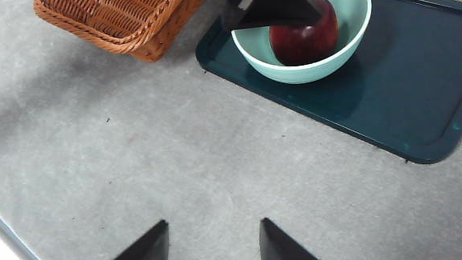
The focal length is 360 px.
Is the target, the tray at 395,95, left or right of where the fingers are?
Right.
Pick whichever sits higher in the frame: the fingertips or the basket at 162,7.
The basket at 162,7.
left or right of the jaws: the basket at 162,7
Left.
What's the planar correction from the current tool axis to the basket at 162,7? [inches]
Left by 2.0 inches, then up by 2.7 inches.
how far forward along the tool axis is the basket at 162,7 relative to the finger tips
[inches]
11.3 inches.
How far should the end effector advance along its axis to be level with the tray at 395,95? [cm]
20.9 centimetres.
